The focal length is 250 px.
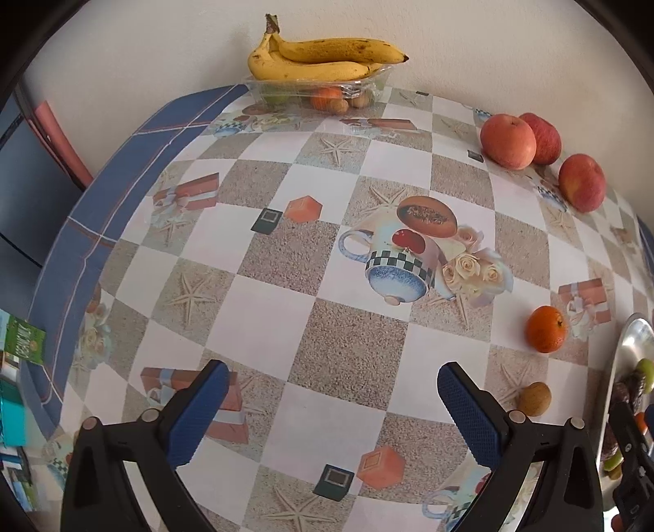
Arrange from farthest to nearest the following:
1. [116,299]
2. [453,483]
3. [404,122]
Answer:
1. [404,122]
2. [116,299]
3. [453,483]

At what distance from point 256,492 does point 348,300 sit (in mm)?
150

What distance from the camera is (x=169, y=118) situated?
0.330 metres

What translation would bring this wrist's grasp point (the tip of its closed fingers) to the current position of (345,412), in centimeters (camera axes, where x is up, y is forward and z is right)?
(-4.2, 1.2, 0.9)

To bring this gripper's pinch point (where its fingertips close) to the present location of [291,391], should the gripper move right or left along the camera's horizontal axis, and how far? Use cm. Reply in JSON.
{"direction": "left", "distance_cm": 2.5}

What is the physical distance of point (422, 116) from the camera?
0.870ft

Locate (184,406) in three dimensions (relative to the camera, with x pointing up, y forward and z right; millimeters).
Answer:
(-40, 68, -50)

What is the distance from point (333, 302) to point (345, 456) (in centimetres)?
10.3

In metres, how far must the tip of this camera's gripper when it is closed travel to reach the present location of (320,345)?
0.030

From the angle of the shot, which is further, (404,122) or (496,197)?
(404,122)

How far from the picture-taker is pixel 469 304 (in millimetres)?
164

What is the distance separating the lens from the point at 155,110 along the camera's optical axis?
0.386 m

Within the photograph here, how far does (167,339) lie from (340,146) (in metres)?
0.241

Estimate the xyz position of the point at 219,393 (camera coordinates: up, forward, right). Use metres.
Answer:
(-0.044, 0.092, -0.047)

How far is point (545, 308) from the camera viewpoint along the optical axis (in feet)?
0.440

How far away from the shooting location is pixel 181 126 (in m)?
0.302

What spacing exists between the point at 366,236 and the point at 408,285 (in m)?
0.049

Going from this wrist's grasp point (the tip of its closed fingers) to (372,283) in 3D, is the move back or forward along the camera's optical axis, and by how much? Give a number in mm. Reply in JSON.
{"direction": "forward", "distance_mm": 44}

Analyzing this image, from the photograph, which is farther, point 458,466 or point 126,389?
point 126,389

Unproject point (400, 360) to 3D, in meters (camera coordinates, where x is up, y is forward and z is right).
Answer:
(-0.047, 0.153, 0.045)

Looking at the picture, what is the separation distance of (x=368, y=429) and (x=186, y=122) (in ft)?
1.583

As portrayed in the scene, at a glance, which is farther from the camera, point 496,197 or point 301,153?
point 301,153

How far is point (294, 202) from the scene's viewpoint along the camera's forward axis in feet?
0.671

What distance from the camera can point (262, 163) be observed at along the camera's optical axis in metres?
0.227

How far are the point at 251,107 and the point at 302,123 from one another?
118mm

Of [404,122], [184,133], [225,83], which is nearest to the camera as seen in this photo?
[404,122]

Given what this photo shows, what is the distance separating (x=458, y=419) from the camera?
0.081m
